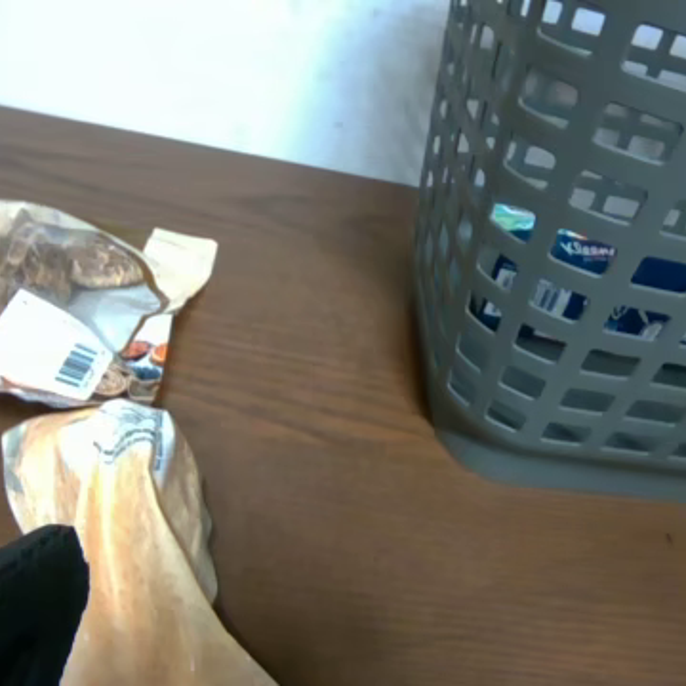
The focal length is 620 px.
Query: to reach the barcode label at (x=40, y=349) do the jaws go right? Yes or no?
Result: no
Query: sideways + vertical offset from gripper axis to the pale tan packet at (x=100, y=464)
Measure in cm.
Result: left: 9.7cm / down: 6.1cm
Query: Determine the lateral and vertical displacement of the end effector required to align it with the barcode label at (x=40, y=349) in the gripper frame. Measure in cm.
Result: left: 14.8cm / down: 4.9cm
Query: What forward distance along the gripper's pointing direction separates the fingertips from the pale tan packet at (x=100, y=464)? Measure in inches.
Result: 4.1in
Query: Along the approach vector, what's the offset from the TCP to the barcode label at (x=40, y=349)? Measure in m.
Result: 0.172m
